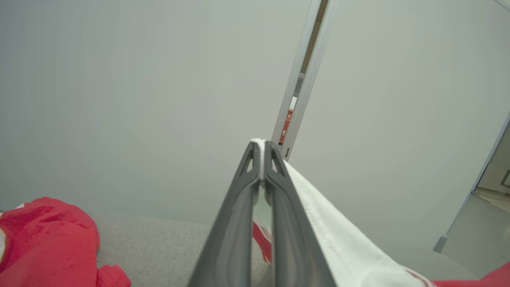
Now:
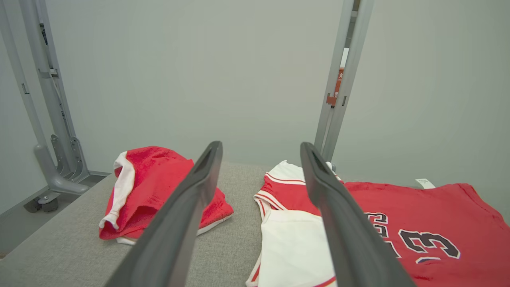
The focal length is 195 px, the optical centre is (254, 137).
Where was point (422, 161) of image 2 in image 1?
[353, 209]
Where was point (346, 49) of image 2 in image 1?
[294, 97]
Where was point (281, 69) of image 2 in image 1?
[230, 109]
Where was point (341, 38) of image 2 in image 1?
[291, 86]
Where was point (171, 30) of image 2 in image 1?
[112, 46]
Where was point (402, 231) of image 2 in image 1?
out of view
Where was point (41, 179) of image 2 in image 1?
out of view
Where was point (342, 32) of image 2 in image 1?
[291, 84]
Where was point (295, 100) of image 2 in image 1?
[242, 141]
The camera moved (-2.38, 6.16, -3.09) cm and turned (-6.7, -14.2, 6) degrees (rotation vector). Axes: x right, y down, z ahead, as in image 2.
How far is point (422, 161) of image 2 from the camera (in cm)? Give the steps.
In image 1: (353, 209)
Lens distortion: too large to triangulate
Depth ≈ 71.5 cm
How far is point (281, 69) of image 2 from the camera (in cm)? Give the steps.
In image 1: (230, 109)
Lens distortion: small
Corrected for the turn = (230, 109) rotated by (6.7, 14.2, -6) degrees = (274, 85)
Shift in y = 85 - 69 = 16 px
Pixels from centre = 85 - 137 = -52 px
Depth = (focal length * move down - pixels from centre * move ahead) / shift = (195 * 6.16 - (-52) * (-3.09)) / 16 = (1201.2 - 160.68) / 16 = 1040.52 / 16 = 65.0 cm
